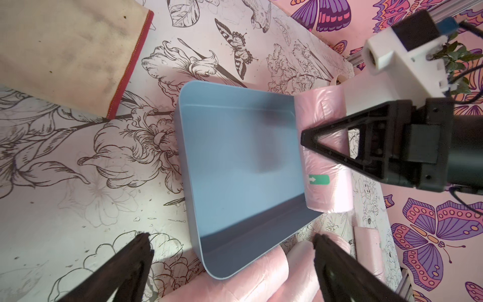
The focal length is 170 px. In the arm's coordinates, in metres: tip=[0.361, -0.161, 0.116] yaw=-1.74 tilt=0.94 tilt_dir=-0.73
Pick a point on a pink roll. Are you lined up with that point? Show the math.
Pink roll: pixel (319, 104)
Spot straight below the gripper: (175, 224)
Offset right in the image ~ 0.091 m
Offset up in the image ~ 0.106 m
Image right, in the arm's axes = (cos(yaw), sin(yaw)) = (cos(-1.74), sin(-1.74)) = (-0.168, -0.986)
Image up, in the arm's axes = (-sin(yaw), cos(yaw)) = (0.986, -0.168)
Move = offset right * image right + offset up * image up = 0.091 * (-0.168, -0.986) + 0.106 * (0.986, -0.168) = (0.089, -0.108) m
Goal = tip + move = (0.361, -0.161) + (0.089, -0.108) = (0.450, -0.269) m
Length of the move = sqrt(0.089**2 + (-0.108)**2) = 0.140 m
Lined up (within 0.02 m)? 0.140 >= 0.02, so no
